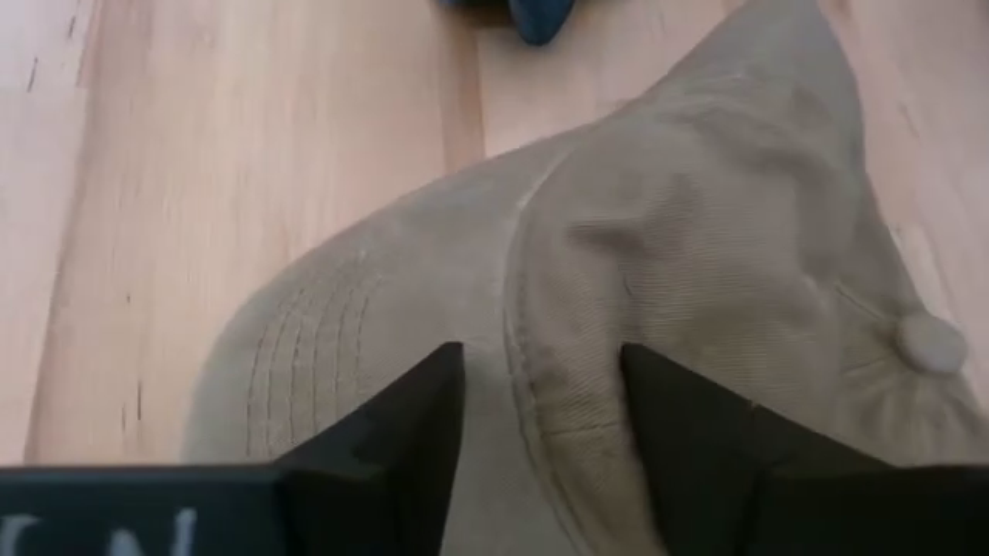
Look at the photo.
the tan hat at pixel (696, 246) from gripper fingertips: 4.7 cm.
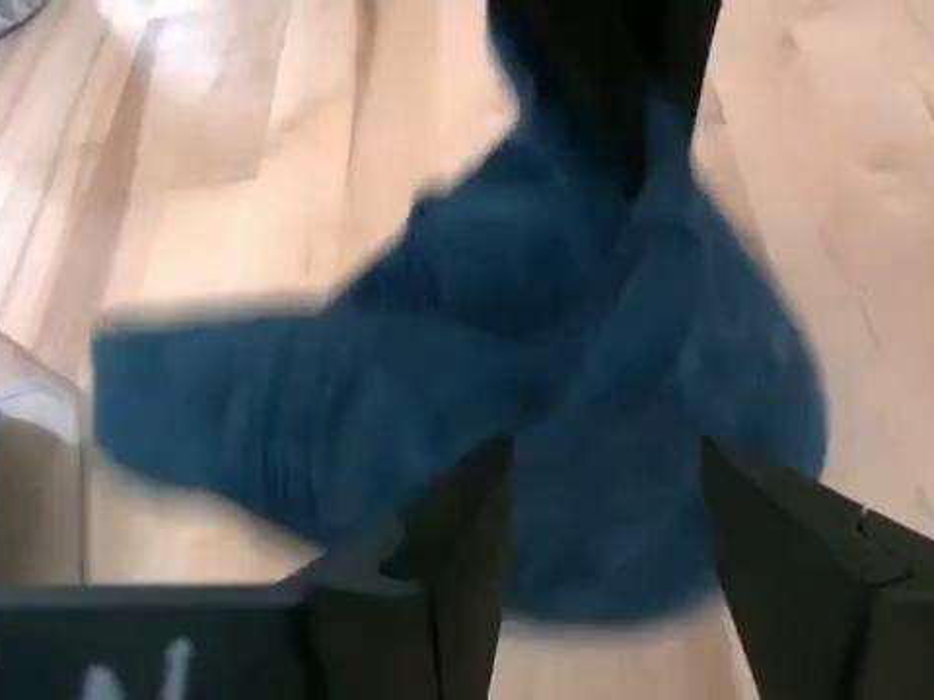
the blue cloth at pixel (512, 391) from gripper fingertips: 9.5 cm.
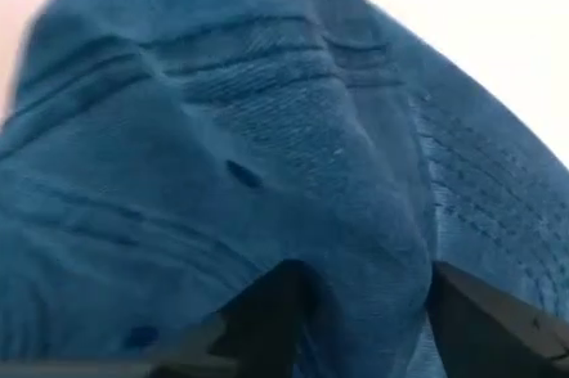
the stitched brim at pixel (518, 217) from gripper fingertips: 4.5 cm.
